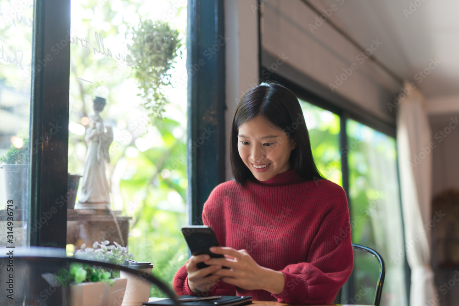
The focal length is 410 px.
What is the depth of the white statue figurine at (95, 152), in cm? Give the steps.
Edges: (98, 96), (92, 209)
Real size ≈ 39.6 cm
Apparent size = √((98 − 92)² + (209 − 96)²) = 113 px
Distance from the camera = focal length × real size ÷ apparent size = 410 × 39.6 ÷ 113 = 143.7 cm
